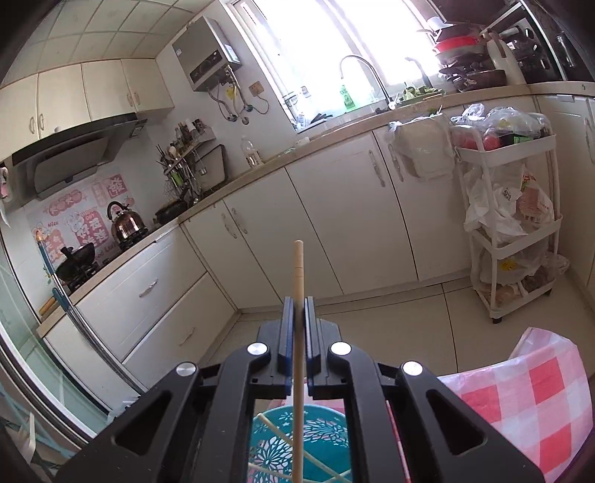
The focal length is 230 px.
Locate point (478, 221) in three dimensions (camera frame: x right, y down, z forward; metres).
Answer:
(0.533, -0.081, 0.520)

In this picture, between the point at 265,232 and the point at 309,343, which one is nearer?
the point at 309,343

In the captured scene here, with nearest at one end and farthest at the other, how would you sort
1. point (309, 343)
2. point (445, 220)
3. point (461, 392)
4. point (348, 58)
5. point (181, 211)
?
point (309, 343) → point (461, 392) → point (445, 220) → point (348, 58) → point (181, 211)

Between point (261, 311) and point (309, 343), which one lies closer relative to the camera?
point (309, 343)

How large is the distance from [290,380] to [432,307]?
990 millimetres

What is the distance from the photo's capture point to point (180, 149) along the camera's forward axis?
1421mm

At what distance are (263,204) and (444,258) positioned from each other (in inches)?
32.59

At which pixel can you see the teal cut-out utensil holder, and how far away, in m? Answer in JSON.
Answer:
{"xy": [283, 419], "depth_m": 0.162}

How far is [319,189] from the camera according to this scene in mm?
881

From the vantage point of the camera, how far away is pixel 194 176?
148.6 centimetres

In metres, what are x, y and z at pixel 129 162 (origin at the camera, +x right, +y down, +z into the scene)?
(-1.385, -0.706, 1.381)

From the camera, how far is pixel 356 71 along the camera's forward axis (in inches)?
40.55

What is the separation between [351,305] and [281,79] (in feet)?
4.765

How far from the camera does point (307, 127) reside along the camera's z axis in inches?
49.47

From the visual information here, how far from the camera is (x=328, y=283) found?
3.638 ft

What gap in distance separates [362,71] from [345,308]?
1.372m

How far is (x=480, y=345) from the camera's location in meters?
0.563

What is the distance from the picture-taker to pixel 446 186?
26.89 inches

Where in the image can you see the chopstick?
(298, 267)
